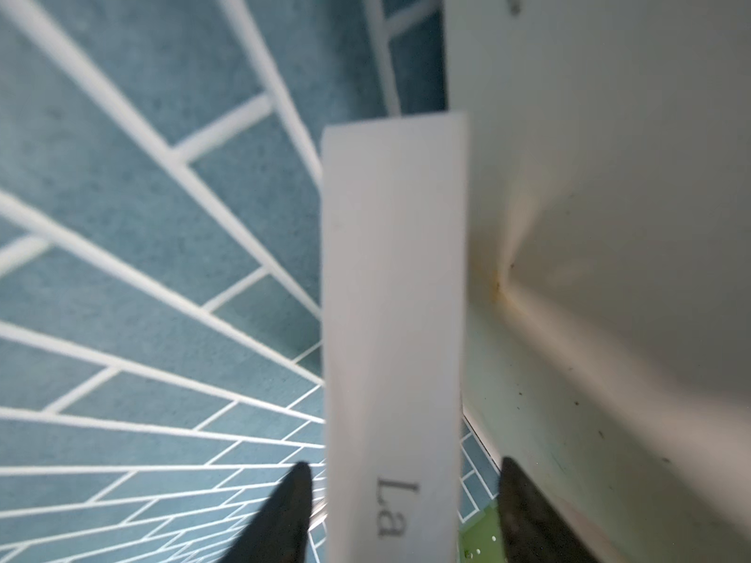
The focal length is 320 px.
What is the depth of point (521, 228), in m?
0.11
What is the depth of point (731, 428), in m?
0.07
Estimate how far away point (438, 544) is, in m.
0.07
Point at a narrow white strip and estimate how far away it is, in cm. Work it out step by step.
Pixel: (233, 122)
Edge pixels: (176, 157), (270, 100)
Size in the image = sqrt((270 - 176)^2 + (157 - 100)^2) = 110 px
True size: about 3.5 cm
Depth = focal length * true size / size in the image = 320 * 3.5 / 110 = 10.2 cm
